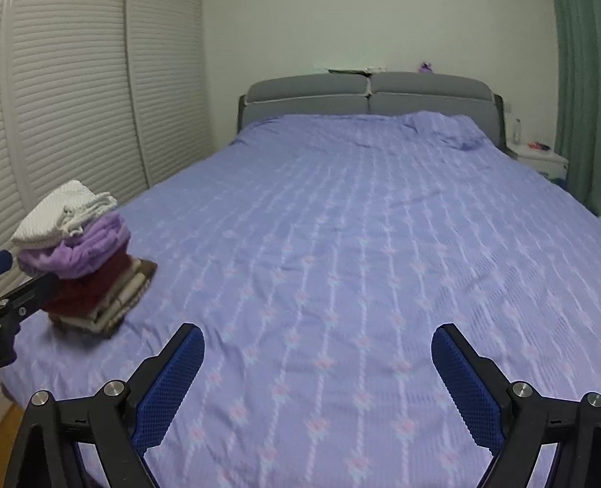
What is the distance between the camera and the spot at (515, 24)?
1) 0.4 m
2) 0.2 m
3) 1.3 m
4) 0.7 m
3) 1.3 m
When you look at this photo, can you tell me which of the two, the purple patterned cover at pixel (387, 244) or the grey headboard at pixel (372, 94), is positioned farther away from the camera that took it?
1) the grey headboard
2) the purple patterned cover
1) the grey headboard
Between the spot at (452, 435) and the purple patterned cover at pixel (387, 244), what's the distance?
1) 0.3 m
2) 0.4 m
2) 0.4 m
I'd like to know the distance between the spot at (149, 289) and the grey headboard at pixel (372, 94).
1) 1.0 m
2) 1.8 m
3) 0.3 m
4) 0.6 m
2) 1.8 m
Is the spot at (371, 288) more than 0.98 m from where the picture was taken?
1) Yes
2) No
2) No
Give the depth of the spot at (149, 289) relative to the camera.
1) 0.3 m
2) 1.0 m
3) 0.5 m
4) 0.1 m
3) 0.5 m
How far away does the spot at (213, 73) sit from the point where this was shot?
1) 2.2 m
2) 0.6 m
3) 1.2 m
4) 0.3 m
1) 2.2 m
